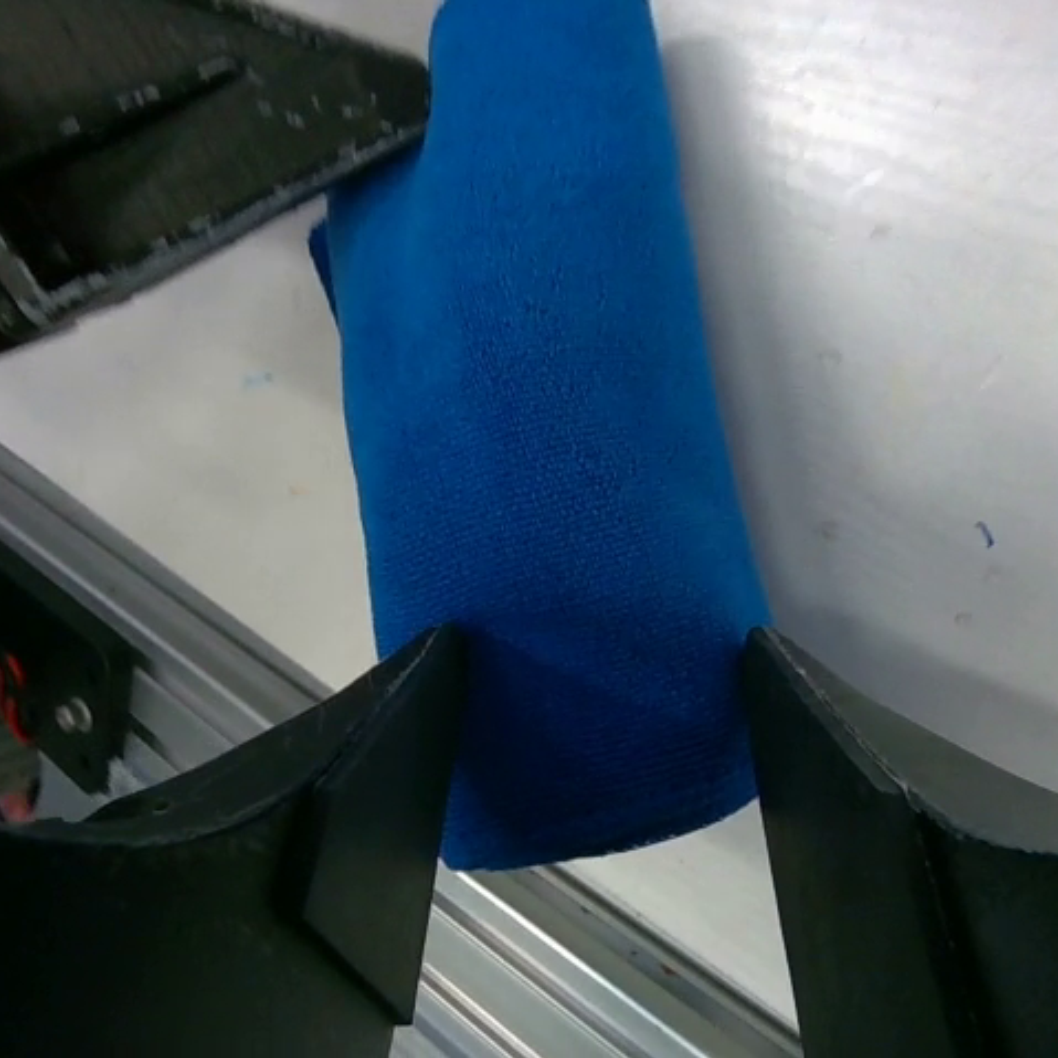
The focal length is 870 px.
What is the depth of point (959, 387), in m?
0.164
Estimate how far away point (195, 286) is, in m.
0.278
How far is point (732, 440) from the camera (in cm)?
19.0
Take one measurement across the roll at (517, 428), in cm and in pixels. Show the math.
Actual size ≈ 6.7 cm
Endpoints: (354, 461), (714, 390)
Size in pixels = √((714 - 354)² + (461 - 390)²) = 367 px
